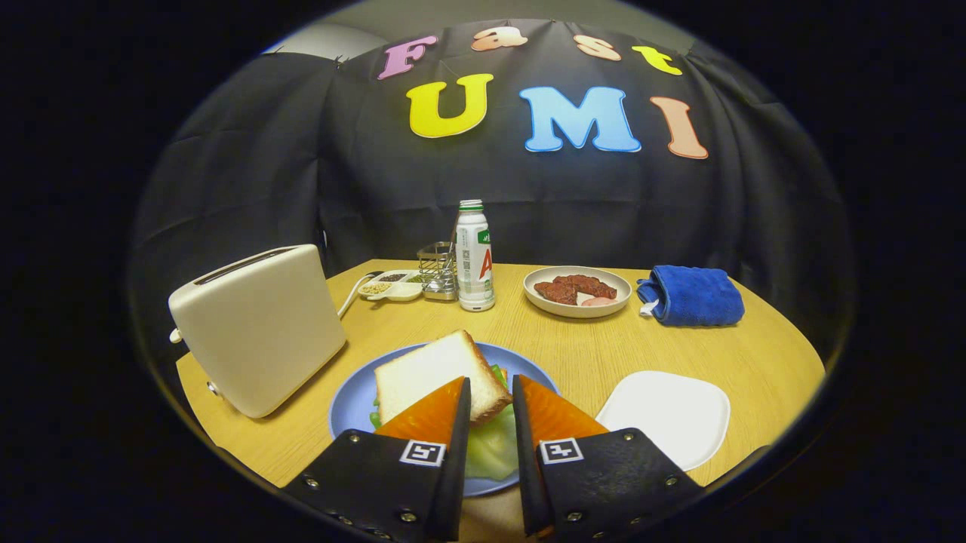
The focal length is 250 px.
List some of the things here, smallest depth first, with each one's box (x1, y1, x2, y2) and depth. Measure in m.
1. blue plate: [328, 342, 559, 496], 0.176 m
2. white bottle: [455, 199, 495, 311], 0.396 m
3. white bowl: [523, 266, 632, 318], 0.428 m
4. brown cooked meat: [534, 282, 577, 305], 0.435 m
5. metal wire rack: [417, 241, 457, 300], 0.451 m
6. brown cooked meat: [554, 275, 617, 299], 0.465 m
7. white divided dish: [357, 269, 423, 301], 0.491 m
8. colorful letter cutout: [519, 87, 641, 152], 0.540 m
9. colorful letter cutout: [406, 74, 494, 138], 0.650 m

